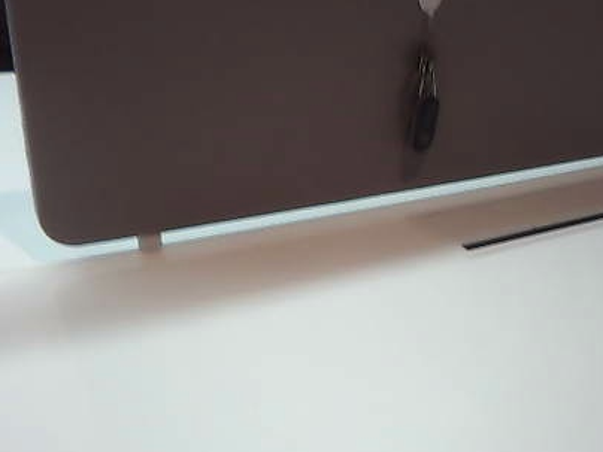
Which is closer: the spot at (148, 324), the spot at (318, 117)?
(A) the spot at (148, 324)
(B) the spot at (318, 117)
(A)
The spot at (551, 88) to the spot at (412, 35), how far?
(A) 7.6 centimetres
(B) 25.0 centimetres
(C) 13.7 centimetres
(B)
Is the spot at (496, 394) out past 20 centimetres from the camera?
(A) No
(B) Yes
(B)
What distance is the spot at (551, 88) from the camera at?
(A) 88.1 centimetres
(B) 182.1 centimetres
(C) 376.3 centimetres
(A)
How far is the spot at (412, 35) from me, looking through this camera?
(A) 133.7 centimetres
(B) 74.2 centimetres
(B)
